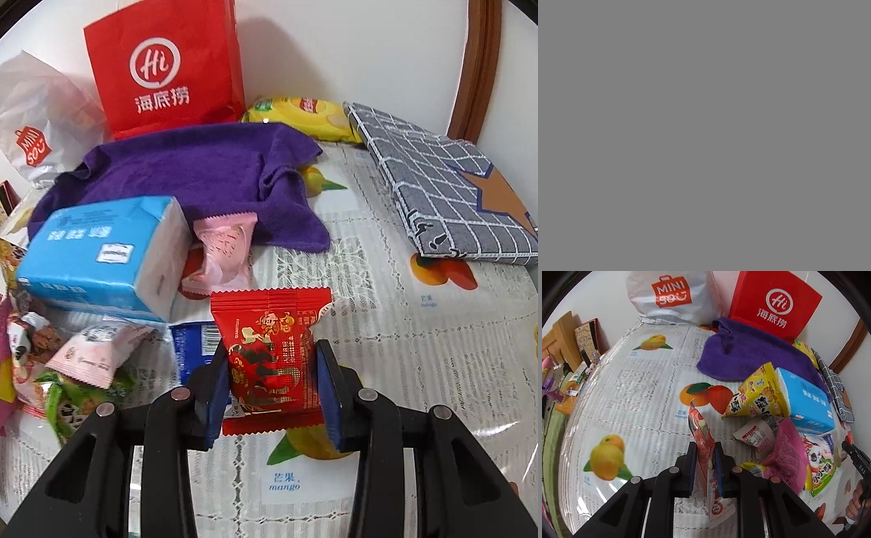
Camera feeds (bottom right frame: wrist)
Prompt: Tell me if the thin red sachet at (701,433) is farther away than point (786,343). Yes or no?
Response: no

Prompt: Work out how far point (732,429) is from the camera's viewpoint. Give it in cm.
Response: The depth is 16.8 cm.

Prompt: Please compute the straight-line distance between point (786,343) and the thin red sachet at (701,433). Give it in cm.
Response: Just about 40.4 cm.

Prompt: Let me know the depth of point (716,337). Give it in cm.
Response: 20.0 cm.

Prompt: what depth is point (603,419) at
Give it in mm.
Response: Somewhere near 140 mm.

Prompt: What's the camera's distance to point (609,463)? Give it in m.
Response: 0.116 m.

